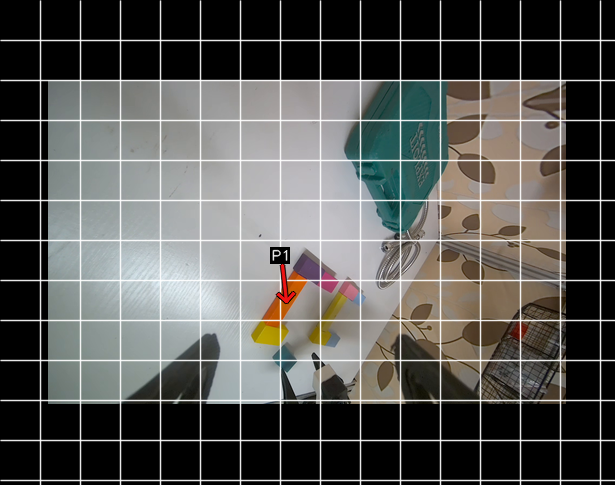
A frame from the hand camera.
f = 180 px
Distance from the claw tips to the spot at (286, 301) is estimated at 20.2 centimetres.
